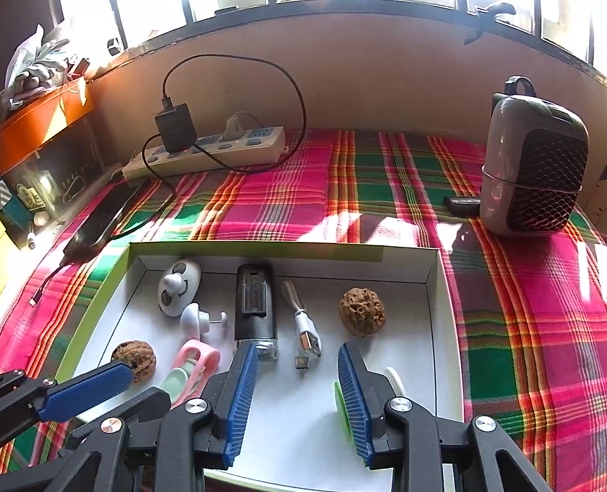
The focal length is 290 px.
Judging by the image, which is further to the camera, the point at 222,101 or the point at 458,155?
the point at 222,101

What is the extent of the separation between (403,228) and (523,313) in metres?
0.125

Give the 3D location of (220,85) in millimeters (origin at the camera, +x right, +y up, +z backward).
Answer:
(-130, 264, -402)

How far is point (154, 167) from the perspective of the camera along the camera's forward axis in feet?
1.231

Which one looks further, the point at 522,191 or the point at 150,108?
the point at 150,108

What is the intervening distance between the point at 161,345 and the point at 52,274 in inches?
8.77

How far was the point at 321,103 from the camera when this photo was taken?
0.410m

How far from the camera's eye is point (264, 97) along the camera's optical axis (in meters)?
0.413

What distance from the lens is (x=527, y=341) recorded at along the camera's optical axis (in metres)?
0.150

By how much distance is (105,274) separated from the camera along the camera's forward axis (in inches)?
9.54

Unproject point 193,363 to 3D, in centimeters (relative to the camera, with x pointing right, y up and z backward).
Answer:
(-6.4, -6.7, -14.7)

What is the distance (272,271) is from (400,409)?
0.142 metres

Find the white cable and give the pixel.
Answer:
[304, 332]

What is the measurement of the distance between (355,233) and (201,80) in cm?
37.2

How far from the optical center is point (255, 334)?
15.7cm

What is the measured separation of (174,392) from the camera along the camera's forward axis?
0.430ft

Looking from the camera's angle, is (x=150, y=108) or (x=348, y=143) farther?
(x=150, y=108)

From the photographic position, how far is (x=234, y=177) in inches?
13.53
